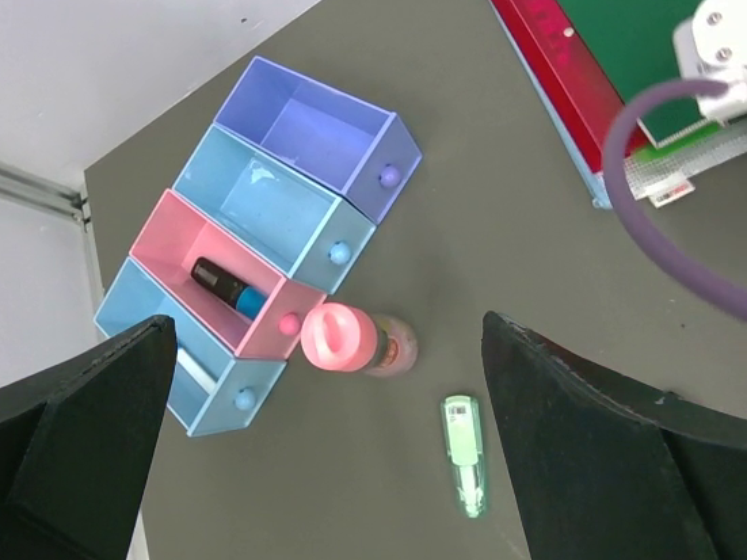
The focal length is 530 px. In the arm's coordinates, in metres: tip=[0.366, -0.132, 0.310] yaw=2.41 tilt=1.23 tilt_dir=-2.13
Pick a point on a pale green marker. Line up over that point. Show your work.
Pale green marker: at (461, 425)
Going straight down, the gripper lands at: (502, 391)
Gap right in the picture: about -0.029 m
Gap up in the picture: about -0.023 m
Picture right, in the arm's axes = (cos(yaw), sin(yaw)) = (cos(2.41), sin(2.41)) = (-0.744, 0.668)
Picture up, in the arm's axes = (-sin(yaw), cos(yaw)) = (-0.668, -0.744)
Move = gap right * picture right + gap up * picture up = -0.029 * (-0.744, 0.668) + (-0.023) * (-0.668, -0.744) = (0.037, -0.002) m
Goal = tip + move = (0.366, -0.132) + (0.037, -0.002) = (0.403, -0.134) m
Distance to move = sqrt(0.037^2 + (-0.002)^2) = 0.037 m
Lined up before the move (within 0.02 m)? 0.037 >= 0.02, so no
